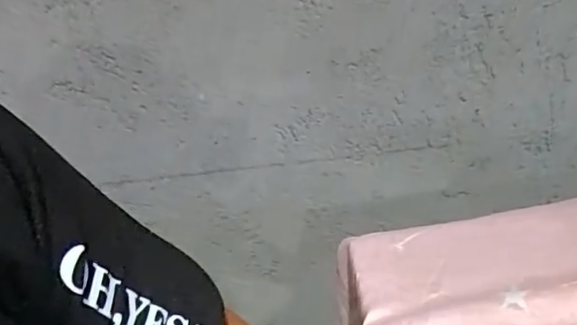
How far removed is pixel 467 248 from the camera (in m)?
0.506

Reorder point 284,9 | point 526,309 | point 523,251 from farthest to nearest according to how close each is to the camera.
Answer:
point 284,9 → point 523,251 → point 526,309

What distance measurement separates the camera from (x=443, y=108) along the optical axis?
30.09 inches

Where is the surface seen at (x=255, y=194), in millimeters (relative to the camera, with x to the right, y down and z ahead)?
(-50, 50, 848)

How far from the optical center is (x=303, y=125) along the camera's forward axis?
782 millimetres

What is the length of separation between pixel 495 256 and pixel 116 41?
1.793ft

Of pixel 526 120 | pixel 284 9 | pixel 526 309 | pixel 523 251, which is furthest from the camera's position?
pixel 526 120

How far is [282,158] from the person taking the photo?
0.812 meters

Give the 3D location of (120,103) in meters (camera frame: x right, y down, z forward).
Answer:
(-0.235, -0.083, 0.770)

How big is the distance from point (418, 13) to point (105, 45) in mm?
423

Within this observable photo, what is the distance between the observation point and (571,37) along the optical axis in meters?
0.716

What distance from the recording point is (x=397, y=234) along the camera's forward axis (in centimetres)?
54.8

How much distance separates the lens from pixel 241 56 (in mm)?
734

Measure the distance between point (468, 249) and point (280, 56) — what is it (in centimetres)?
37.5

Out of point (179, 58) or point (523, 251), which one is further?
point (179, 58)

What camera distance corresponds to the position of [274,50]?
730mm

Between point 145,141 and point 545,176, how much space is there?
24.40 inches

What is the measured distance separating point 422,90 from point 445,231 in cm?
27.9

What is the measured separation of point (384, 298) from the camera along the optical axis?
0.472 metres

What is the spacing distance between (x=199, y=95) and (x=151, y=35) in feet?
0.334

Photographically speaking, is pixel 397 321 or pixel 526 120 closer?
pixel 397 321

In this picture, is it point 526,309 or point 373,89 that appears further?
point 373,89

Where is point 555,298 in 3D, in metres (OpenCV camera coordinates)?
(0.224, 0.114, 0.428)
